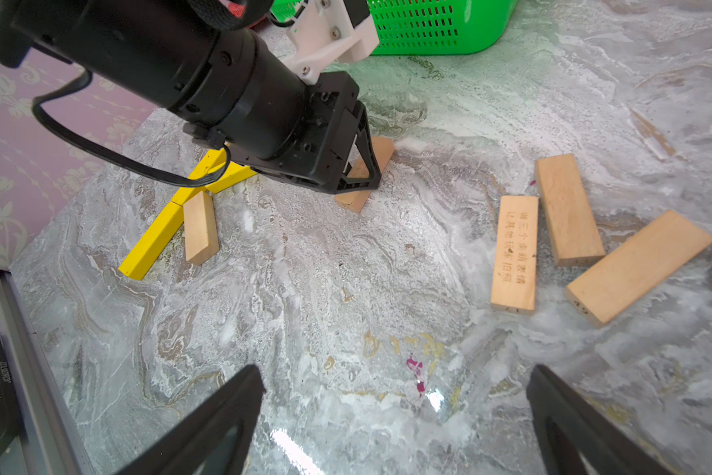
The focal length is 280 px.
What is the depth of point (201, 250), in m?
0.29
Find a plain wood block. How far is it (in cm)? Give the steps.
Position in the image: (670, 240)
Edges: (578, 310), (693, 224)
Size in the image = sqrt((693 - 578)^2 + (310 - 224)^2) = 144 px
Actual size: about 7.7 cm
Depth = focal length * actual size / size in the image = 280 * 7.7 / 144 = 15.0 cm
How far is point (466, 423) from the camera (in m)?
0.16
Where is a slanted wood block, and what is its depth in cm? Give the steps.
Position in the image: (518, 222)
Edges: (512, 311), (517, 195)
Size in the image = sqrt((517 - 512)^2 + (311 - 195)^2) = 116 px
Actual size: about 7.7 cm
Depth = focal length * actual size / size in the image = 280 * 7.7 / 116 = 18.6 cm
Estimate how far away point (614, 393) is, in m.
0.14
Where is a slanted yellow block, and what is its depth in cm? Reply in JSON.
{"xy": [136, 264], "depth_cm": 31.6}
